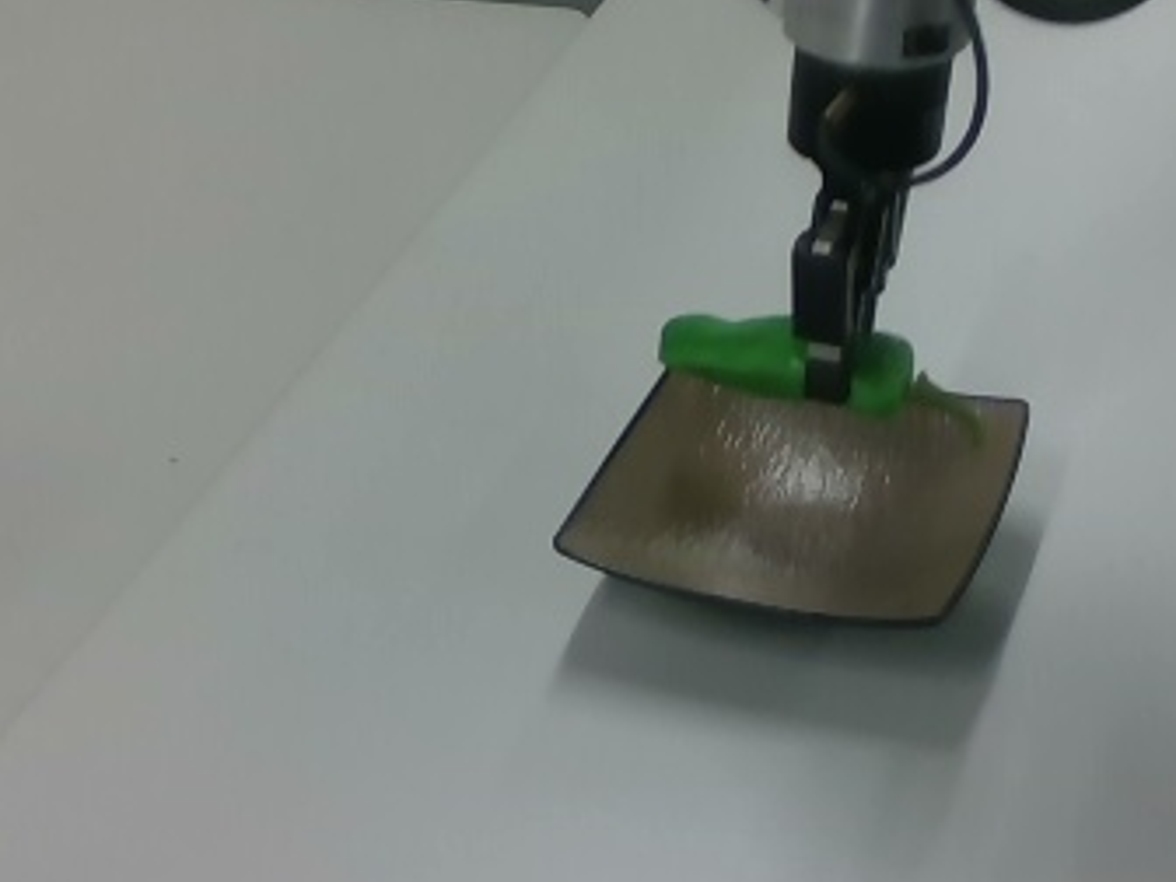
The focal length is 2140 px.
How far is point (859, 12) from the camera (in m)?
0.958
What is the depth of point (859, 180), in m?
1.005
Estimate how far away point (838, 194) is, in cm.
101.1
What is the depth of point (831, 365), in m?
1.060
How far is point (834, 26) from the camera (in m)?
0.967
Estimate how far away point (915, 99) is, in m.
0.988
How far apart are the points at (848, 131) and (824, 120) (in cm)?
1.3
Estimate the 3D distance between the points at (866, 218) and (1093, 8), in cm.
18.6
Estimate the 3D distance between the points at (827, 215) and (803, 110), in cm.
5.1
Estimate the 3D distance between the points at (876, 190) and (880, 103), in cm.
5.8
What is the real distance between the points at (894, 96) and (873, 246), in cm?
8.1
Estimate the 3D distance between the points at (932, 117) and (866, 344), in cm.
15.0
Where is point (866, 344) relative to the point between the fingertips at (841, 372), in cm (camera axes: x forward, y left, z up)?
1.1, -1.4, 1.5
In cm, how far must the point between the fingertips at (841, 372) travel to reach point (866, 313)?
3.4
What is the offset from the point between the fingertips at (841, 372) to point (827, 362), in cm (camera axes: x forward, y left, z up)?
-4.0, 1.2, 0.3
